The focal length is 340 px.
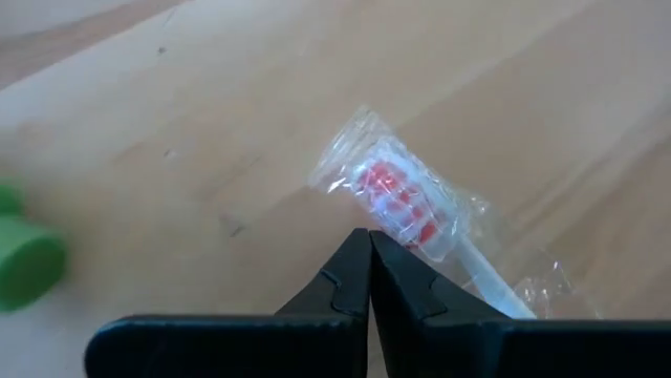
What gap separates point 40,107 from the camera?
107 mm

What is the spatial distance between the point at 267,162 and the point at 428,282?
6.1 cm

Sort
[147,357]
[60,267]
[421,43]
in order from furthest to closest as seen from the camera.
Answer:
1. [421,43]
2. [60,267]
3. [147,357]

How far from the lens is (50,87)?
4.29 inches

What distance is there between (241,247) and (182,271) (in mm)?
18

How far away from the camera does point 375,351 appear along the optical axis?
0.097 m

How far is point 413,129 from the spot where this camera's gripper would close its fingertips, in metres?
0.042

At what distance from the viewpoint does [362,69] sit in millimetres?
116

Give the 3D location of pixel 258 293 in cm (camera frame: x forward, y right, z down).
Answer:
(9.9, -2.3, 3.0)

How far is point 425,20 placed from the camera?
124mm

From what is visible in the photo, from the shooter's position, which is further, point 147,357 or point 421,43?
point 421,43

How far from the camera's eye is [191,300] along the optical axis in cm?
9.7

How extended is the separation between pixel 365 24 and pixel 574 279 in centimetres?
10.9

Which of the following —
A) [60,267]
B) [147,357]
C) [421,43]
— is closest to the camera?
[147,357]

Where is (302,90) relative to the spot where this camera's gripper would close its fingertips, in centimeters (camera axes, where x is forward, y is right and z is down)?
(0.3, -2.2, -5.3)

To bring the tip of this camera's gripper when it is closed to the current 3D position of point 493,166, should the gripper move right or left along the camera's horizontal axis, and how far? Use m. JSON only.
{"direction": "right", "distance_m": 0.041}

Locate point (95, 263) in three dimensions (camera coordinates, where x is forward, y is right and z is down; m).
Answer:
(0.097, -0.070, 0.020)

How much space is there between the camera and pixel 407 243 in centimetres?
10.6

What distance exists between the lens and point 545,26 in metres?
0.126

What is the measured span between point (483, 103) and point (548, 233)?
0.048m

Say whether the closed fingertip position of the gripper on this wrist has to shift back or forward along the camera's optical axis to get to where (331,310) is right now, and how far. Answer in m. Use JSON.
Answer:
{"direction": "back", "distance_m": 0.050}

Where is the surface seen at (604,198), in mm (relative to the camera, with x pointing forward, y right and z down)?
(111, 88, 2)

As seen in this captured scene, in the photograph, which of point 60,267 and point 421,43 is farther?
point 421,43

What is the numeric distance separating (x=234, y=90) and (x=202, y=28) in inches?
1.07

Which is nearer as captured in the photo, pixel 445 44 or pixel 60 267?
pixel 60 267

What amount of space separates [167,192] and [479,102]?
0.347 ft

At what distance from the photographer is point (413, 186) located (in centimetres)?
10.8
